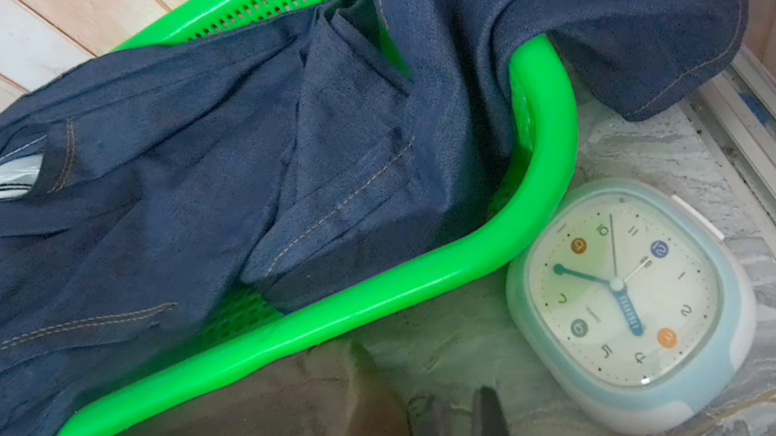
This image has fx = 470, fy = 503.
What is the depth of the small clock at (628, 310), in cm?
20.3
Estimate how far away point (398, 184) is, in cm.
27.5
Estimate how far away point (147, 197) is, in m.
0.335
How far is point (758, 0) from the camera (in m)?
0.297
